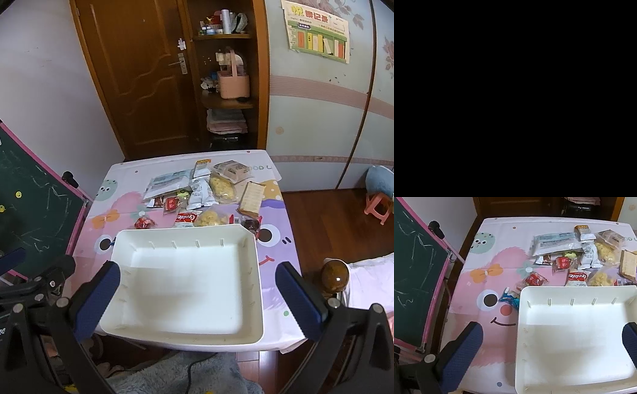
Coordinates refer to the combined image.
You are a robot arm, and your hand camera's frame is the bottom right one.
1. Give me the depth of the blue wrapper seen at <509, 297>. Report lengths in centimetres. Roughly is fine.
46 cm
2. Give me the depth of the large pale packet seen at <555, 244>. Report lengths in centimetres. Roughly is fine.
49 cm
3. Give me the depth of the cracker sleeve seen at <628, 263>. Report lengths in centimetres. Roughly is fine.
42 cm
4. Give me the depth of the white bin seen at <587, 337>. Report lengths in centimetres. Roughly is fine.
36 cm
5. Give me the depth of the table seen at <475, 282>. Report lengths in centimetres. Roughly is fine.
51 cm
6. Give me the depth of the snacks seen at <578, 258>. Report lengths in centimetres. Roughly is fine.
47 cm
